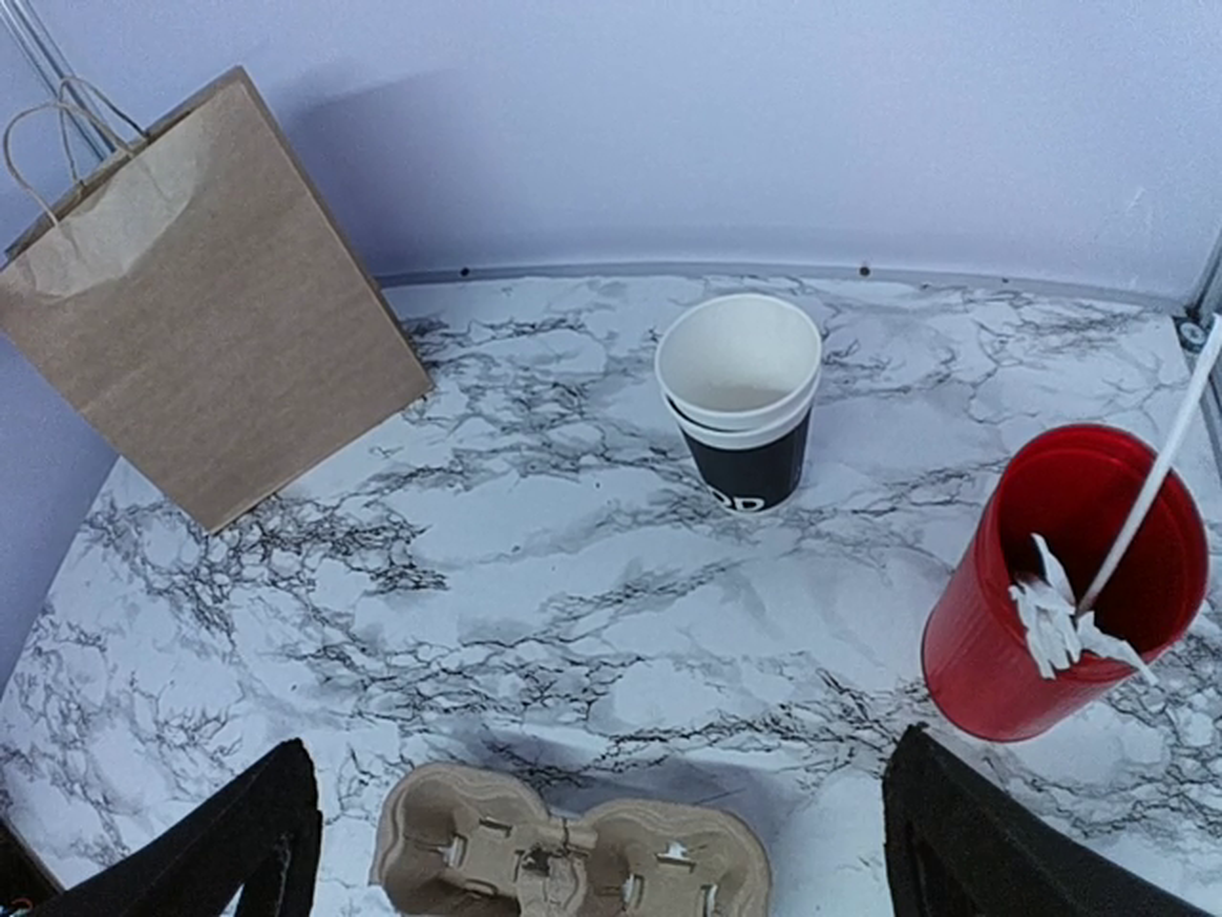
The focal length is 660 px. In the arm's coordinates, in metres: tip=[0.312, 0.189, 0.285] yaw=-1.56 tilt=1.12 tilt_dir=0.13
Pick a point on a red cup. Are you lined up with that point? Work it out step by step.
Red cup: at (1072, 486)
Spot straight below the gripper: (720, 846)
Gap right in the picture ~ 0.190 m
Gap up in the picture ~ 0.124 m
Picture right, in the arm's axes = (cos(yaw), sin(yaw)) = (cos(-1.56), sin(-1.56)) = (0.011, -1.000)
Picture up, in the arm's axes = (-sin(yaw), cos(yaw)) = (1.000, 0.011)
Move = gap right * picture right + gap up * picture up = 0.190 * (0.011, -1.000) + 0.124 * (1.000, 0.011) = (0.126, -0.189) m
Target = tip + move = (0.312, 0.189) + (0.126, -0.189) = (0.438, 0.000) m
Length of the move = sqrt(0.126**2 + (-0.189)**2) = 0.227 m
Lined up (within 0.02 m)? 0.227 >= 0.02, so no
